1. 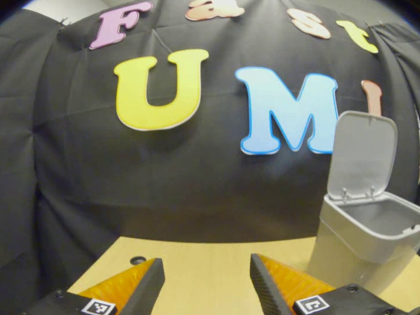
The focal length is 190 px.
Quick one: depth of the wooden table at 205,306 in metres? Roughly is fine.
about 0.30 meters
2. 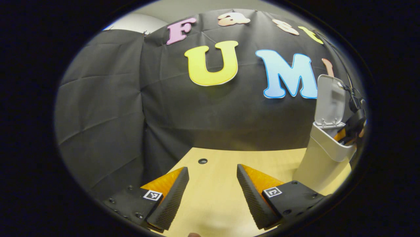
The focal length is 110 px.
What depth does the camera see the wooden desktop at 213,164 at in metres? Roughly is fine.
about 0.55 meters
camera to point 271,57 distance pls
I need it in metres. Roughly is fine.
about 0.41 meters
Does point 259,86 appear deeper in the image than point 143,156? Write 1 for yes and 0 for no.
0
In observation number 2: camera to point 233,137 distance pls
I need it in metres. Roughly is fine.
about 0.63 meters
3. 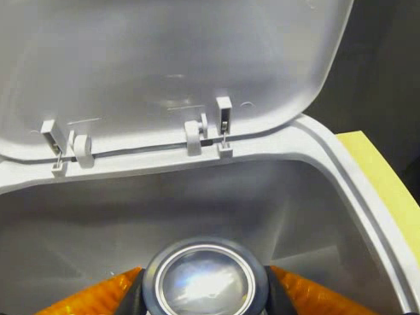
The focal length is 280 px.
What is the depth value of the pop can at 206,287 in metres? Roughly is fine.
about 0.12 meters
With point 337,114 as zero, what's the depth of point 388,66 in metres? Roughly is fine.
about -0.09 meters
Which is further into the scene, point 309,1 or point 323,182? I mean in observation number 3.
point 323,182
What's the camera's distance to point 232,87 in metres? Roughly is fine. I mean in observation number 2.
about 0.54 meters
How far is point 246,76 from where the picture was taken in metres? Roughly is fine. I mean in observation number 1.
about 0.55 meters
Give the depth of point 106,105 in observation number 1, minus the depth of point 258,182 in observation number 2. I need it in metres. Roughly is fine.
0.50 meters
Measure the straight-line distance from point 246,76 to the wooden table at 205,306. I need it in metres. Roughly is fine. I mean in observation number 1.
about 0.75 meters
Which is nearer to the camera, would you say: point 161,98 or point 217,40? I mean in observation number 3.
point 217,40
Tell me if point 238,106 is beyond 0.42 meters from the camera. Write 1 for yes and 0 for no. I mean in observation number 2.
1
